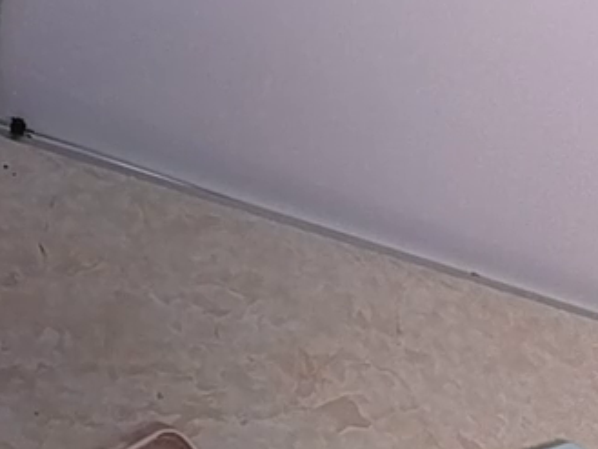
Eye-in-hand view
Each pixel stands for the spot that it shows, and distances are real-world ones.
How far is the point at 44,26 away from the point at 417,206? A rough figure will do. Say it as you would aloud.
Thirty-eight centimetres.
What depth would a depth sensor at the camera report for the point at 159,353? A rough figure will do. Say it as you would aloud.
Forty-three centimetres.
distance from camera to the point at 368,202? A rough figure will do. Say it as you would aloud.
Sixty-one centimetres.
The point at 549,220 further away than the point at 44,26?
Yes.
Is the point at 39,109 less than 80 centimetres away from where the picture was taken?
Yes.
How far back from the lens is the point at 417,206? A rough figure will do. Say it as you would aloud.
Sixty-one centimetres.
